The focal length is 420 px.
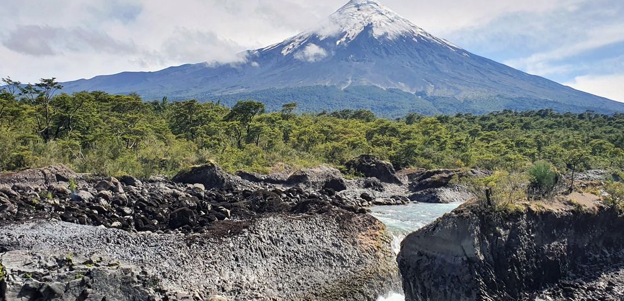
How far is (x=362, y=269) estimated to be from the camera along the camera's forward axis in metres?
13.0

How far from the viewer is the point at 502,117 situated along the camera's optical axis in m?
67.2

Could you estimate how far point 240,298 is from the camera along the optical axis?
1056cm

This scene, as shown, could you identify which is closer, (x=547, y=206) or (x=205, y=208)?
(x=547, y=206)

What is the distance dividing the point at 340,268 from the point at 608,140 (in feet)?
159

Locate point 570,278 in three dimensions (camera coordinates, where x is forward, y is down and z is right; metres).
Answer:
(10.17, 3.14, 6.36)

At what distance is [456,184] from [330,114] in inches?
1847

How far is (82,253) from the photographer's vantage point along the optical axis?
381 inches

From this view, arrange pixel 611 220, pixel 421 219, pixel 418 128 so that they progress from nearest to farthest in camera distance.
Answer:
1. pixel 611 220
2. pixel 421 219
3. pixel 418 128

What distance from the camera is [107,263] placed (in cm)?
874

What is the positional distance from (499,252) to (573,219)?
292cm

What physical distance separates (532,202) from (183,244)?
939cm

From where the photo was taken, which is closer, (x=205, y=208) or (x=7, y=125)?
(x=205, y=208)

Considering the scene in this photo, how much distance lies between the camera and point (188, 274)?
1070 cm

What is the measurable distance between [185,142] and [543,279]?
1089 inches

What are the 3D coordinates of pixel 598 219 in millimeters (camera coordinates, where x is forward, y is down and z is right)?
(11403, 1913, 7896)

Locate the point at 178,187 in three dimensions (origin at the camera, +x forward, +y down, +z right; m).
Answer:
(22.69, 2.01, -7.25)

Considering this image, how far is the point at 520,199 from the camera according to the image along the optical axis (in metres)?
10.6

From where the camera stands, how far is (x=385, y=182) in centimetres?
3242

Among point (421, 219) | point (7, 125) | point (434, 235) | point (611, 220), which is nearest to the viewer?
point (434, 235)

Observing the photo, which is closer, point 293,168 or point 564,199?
point 564,199

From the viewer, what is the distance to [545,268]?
9.94 meters

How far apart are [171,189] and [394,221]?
1121 cm
